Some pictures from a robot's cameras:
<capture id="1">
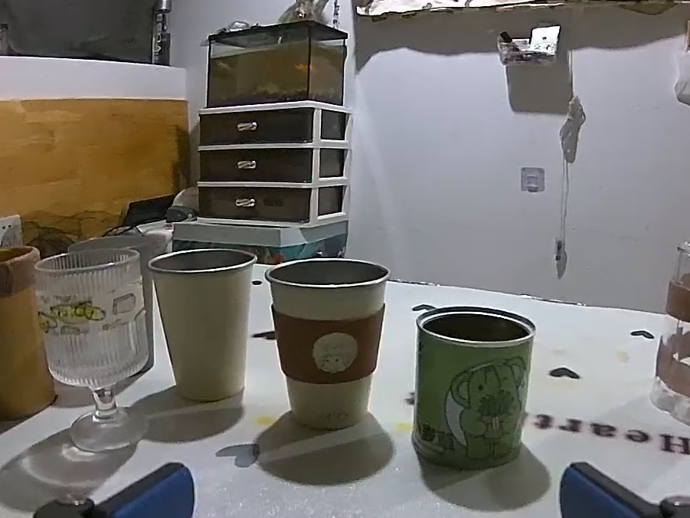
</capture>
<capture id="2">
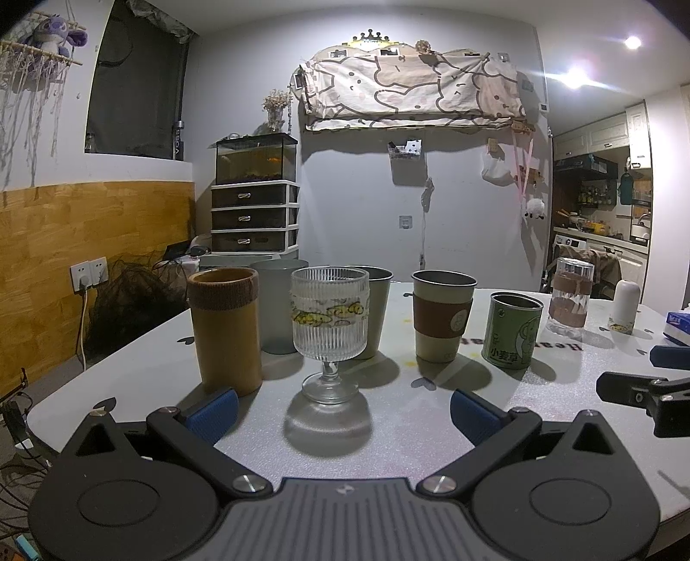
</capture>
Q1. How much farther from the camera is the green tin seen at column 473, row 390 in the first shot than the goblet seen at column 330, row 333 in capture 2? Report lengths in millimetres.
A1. 47

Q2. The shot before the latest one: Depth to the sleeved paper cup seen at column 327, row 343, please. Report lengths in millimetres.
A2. 354

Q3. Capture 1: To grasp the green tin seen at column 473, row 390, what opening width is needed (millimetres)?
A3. 69

